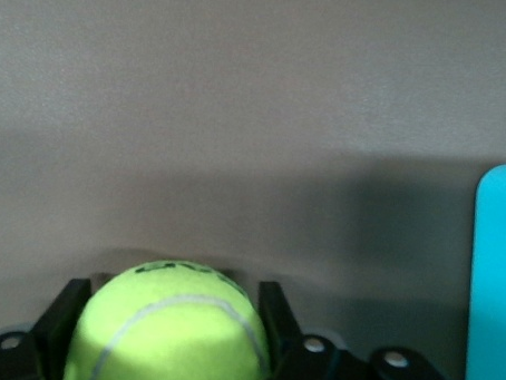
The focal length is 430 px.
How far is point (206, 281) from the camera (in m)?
0.14
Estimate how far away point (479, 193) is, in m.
0.17
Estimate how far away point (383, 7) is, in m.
0.17
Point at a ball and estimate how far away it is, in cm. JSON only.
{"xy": [164, 337], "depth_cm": 11.8}
